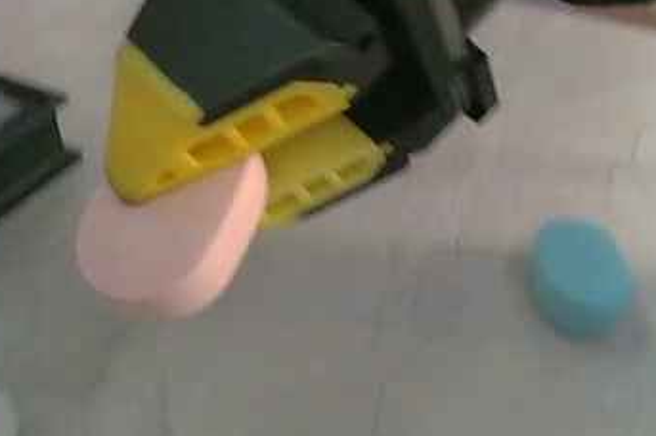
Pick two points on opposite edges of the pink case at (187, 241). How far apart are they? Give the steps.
Actual size ≈ 4.7 cm
Edges: (77, 262), (257, 228)
Apparent size = √((257 - 77)² + (262 - 228)²) = 183 px
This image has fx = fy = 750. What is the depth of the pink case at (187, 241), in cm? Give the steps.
Distance from the camera = focal length · actual size / apparent size = 750 · 4.7 / 183 = 19.3 cm
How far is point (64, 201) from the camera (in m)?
0.411
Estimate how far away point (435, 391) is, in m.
0.319
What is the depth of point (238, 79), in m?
0.175
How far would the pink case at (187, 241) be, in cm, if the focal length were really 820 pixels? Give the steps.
Distance from the camera = focal length · actual size / apparent size = 820 · 4.7 / 183 = 21.1 cm
